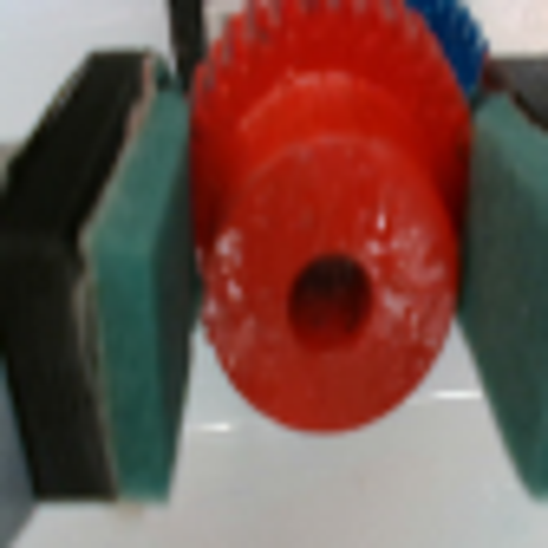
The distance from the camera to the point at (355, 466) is 361 millimetres.
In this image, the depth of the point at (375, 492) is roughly 369 millimetres.
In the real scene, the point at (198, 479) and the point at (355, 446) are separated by 125 millimetres, point to point.
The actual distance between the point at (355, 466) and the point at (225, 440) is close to 102 millimetres.
